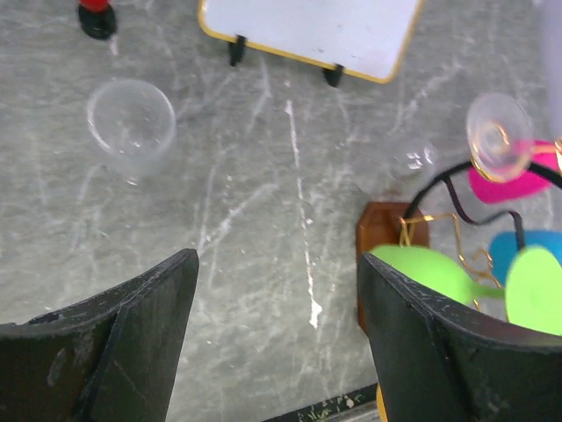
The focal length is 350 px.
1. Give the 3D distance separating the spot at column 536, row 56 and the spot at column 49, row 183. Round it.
~91 centimeters.
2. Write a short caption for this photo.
Gripper above a marbled tabletop with glassware
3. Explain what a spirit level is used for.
A spirit level is used to check whether a surface is perfectly horizontal or vertical.
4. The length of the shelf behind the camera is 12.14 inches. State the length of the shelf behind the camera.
The shelf behind the camera is 12.14 inches long.
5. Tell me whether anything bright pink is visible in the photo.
Yes, there is a bright pink object on the right side.
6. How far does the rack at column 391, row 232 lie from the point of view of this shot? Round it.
~52 centimeters.
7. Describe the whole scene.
Two black gripper fingers reach over a grey marbled surface. A clear glass or cup stands at the left, and a holder with colourful glass-like items is at the right. A white panel with a gold-coloured edge and black feet is at the top.
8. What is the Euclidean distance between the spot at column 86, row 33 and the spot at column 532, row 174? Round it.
~56 centimeters.
